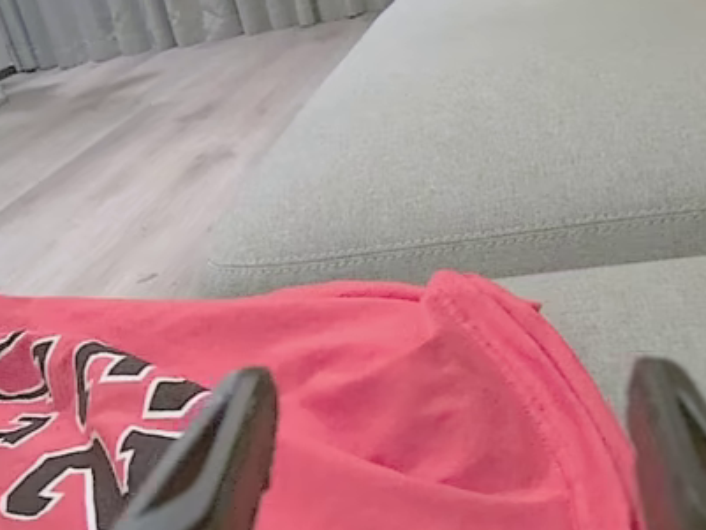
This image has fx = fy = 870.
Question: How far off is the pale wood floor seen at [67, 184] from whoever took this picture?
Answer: around 2.2 meters

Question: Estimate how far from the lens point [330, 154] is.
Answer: around 0.7 meters

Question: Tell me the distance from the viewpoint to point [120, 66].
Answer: around 3.7 meters

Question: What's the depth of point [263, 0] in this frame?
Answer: around 3.7 meters

